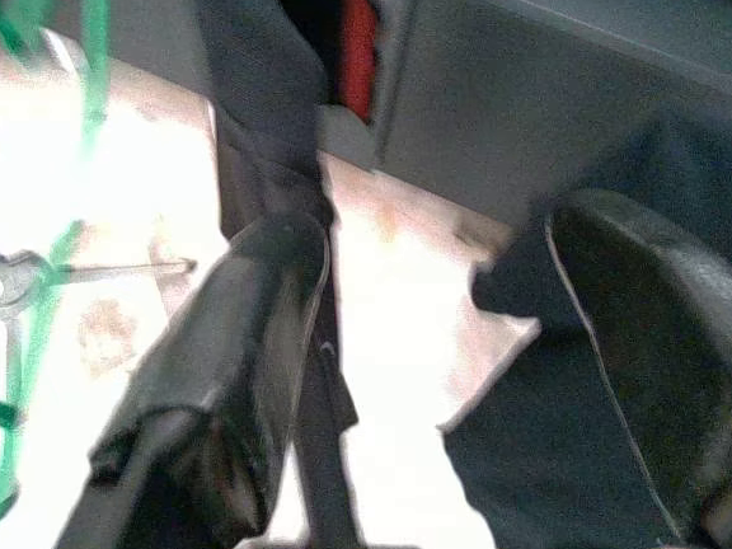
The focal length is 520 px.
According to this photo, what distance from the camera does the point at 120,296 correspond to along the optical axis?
0.942 metres

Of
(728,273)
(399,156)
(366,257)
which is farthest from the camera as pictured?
(366,257)

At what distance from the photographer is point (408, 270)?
101.1 centimetres

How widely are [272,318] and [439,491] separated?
2.724 ft

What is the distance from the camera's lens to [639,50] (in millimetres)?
494

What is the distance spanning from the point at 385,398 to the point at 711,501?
33.19 inches

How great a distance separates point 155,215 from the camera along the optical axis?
1035 mm

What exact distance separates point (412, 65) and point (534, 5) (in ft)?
0.502

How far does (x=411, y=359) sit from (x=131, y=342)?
0.487 meters

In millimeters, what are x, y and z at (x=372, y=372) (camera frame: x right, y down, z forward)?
(12, 171, 904)

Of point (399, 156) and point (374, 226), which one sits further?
point (374, 226)

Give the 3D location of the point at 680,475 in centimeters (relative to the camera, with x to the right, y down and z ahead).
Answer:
(4.0, 2.6, 6.6)

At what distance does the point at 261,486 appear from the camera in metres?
0.069

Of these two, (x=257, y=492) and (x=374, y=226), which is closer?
(x=257, y=492)

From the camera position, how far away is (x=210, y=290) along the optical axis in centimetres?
6.8

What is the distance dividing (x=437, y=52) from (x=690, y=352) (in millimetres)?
581

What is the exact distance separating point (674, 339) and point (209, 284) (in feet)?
0.200

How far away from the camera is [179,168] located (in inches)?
43.19

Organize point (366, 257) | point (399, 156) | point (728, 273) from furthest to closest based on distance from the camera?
1. point (366, 257)
2. point (399, 156)
3. point (728, 273)

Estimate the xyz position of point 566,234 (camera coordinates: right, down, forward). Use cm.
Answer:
(3.7, -0.7, 9.4)

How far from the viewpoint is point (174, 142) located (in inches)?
44.59

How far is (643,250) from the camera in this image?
0.072 m
